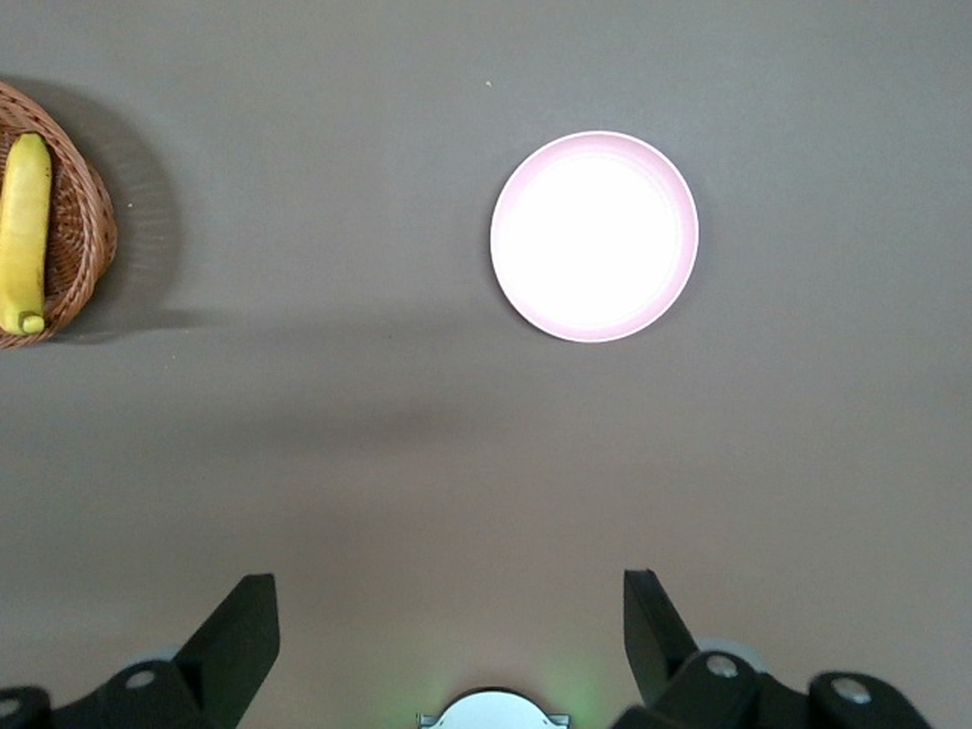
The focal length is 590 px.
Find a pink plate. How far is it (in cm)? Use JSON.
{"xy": [593, 234], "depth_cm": 57.3}
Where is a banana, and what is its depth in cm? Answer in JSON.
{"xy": [23, 228], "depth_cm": 53.2}
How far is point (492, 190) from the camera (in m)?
0.573
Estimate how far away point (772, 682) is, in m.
0.107
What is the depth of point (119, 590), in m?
0.684
